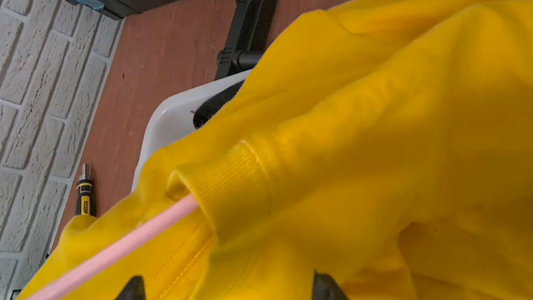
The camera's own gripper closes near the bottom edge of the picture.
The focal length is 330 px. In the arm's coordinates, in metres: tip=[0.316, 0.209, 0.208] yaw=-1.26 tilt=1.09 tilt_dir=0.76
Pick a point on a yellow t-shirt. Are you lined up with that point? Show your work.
Yellow t-shirt: pixel (355, 119)
Spot straight below the gripper: (234, 295)
Gap right in the picture ~ 0.034 m
Gap up in the picture ~ 0.050 m
Picture right, in the arm's axes = (cos(yaw), sin(yaw)) = (cos(-1.26), sin(-1.26)) = (0.306, -0.952)
Picture up, in the arm's axes = (-sin(yaw), cos(yaw)) = (0.952, 0.306)
Move = gap right * picture right + gap up * picture up = 0.034 * (0.306, -0.952) + 0.050 * (0.952, 0.306) = (0.058, -0.017) m
New position = tip + move = (0.316, 0.209) + (0.058, -0.017) = (0.374, 0.192) m
Distance to move = sqrt(0.058**2 + (-0.017)**2) = 0.060 m
Lined up (within 0.02 m)? 0.060 >= 0.02, so no
